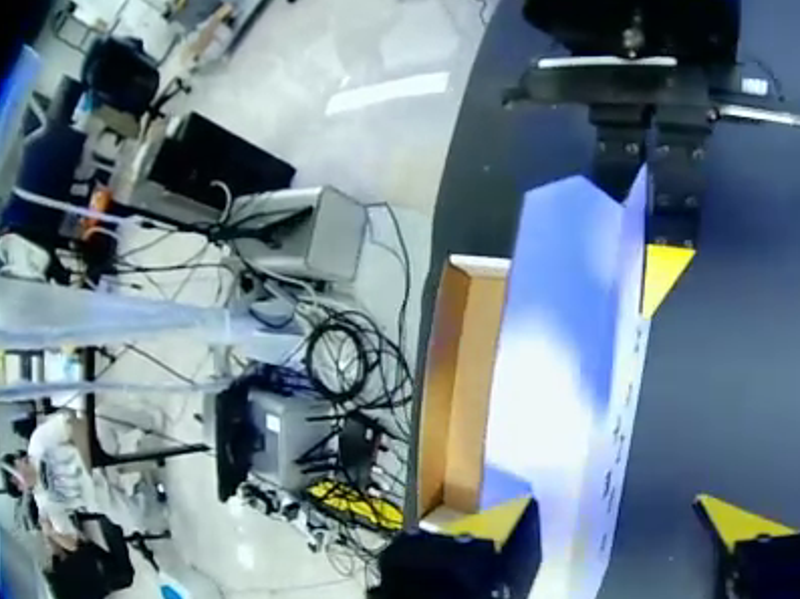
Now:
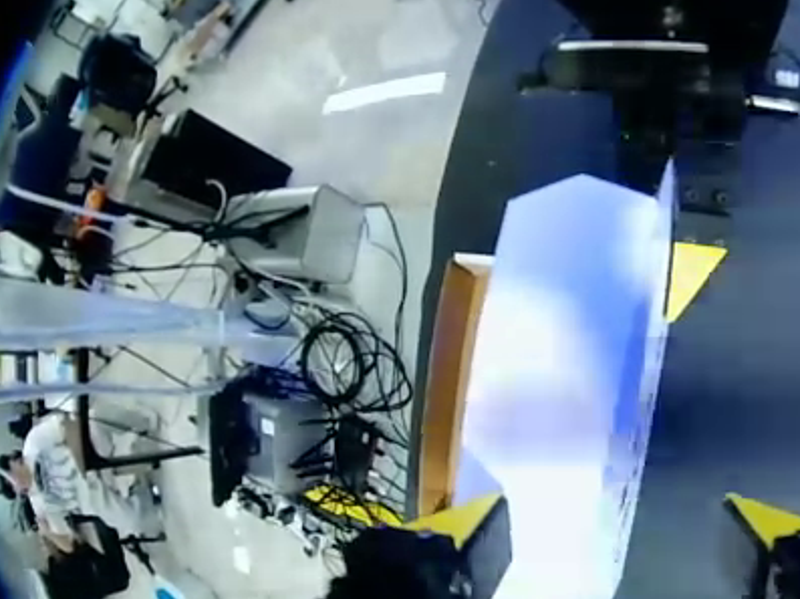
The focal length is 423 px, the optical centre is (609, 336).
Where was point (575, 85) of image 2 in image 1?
[554, 99]
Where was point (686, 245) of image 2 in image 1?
[657, 246]
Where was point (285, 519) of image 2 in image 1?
[289, 515]
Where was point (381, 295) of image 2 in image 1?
[385, 294]
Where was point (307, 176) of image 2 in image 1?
[310, 177]
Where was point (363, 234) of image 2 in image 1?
[366, 235]
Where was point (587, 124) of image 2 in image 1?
[577, 126]
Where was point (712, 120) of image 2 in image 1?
[680, 128]
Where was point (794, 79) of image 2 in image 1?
[762, 87]
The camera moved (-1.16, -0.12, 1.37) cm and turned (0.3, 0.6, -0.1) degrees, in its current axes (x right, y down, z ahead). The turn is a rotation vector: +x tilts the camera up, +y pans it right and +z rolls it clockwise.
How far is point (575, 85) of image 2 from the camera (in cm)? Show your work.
Match in image 1: (554, 99)
Lens distortion: too large to triangulate
Depth: about 14.0 cm
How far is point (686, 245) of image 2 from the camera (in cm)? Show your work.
Match in image 1: (657, 246)
Lens distortion: small
Without the rotation = (657, 246) rotated by (-0.3, -0.6, 0.1) degrees = (653, 248)
Parallax in x = 653 - 686 = -33 px
Pixels from centre = 653 - 609 = 44 px
Depth = (focal length * move right - pixels from centre * move ahead) / parallax = (423 * (-1.16) - 44 * 1.37) / (-33) = (-490.68 - 60.28) / (-33) = -550.96 / (-33) = 16.7 cm
